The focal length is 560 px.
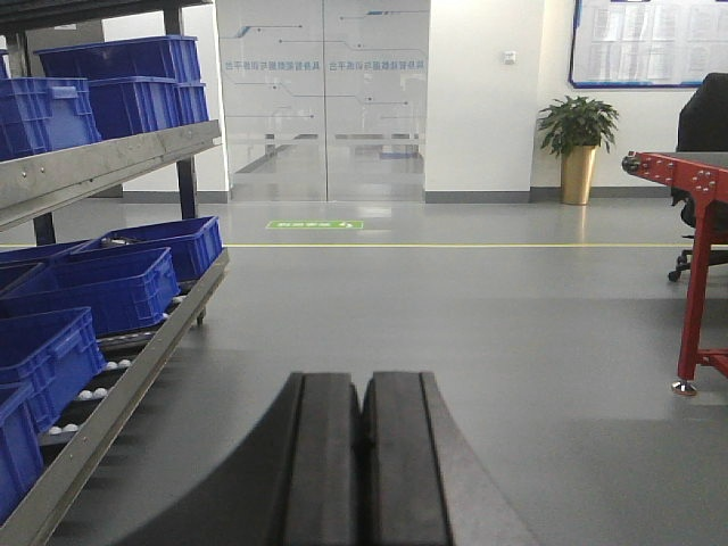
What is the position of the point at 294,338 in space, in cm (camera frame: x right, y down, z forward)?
(-25.4, 38.0, 232.7)

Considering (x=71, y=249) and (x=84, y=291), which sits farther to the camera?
(x=71, y=249)

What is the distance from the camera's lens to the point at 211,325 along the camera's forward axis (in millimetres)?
2449

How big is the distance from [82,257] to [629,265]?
2.855 meters

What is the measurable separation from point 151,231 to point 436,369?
1.269 metres

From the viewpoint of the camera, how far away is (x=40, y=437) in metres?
1.059

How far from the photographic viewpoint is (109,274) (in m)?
1.845

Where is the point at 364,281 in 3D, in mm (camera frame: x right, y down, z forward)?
(55, 183, 3010)

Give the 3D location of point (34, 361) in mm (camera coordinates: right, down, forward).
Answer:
(-619, 219, 1075)

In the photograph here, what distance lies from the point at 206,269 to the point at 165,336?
529 mm

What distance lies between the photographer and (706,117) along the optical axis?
3007 mm

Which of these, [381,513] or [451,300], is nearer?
[381,513]

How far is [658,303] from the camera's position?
268.0 centimetres

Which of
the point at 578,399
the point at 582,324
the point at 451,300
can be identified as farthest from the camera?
the point at 451,300

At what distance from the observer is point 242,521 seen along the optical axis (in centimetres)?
7.5

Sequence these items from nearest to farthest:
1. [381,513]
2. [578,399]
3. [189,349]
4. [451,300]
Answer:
[381,513]
[578,399]
[189,349]
[451,300]

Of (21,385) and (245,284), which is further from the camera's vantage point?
(245,284)

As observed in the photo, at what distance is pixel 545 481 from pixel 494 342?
2.754ft

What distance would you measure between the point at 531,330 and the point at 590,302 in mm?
508

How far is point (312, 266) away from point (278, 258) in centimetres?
27.7

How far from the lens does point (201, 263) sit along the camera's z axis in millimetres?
2051

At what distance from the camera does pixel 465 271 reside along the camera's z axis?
317.2 cm

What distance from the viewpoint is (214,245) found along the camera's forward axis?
7.288 ft
